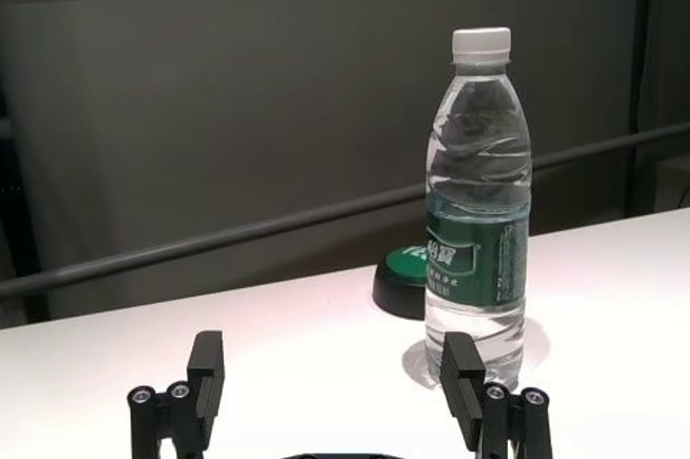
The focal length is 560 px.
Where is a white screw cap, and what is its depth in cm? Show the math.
Position in the image: (478, 46)
Opposite edges: (452, 45), (509, 45)
Apparent size = 509 − 452 = 57 px
True size ≈ 3.0 cm
Depth = focal length × true size / apparent size = 560 × 3.0 / 57 = 29.5 cm
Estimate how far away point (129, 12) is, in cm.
83.6
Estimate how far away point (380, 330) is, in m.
0.442
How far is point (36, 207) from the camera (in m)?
0.856
